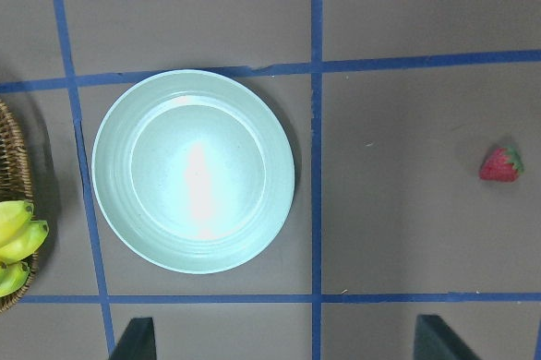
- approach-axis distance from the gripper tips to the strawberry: 24.7 centimetres
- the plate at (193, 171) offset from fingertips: left by 7.7 centimetres; up by 3.0 centimetres; forward by 28.3 centimetres
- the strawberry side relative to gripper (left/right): right
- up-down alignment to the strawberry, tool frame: up by 3.9 centimetres
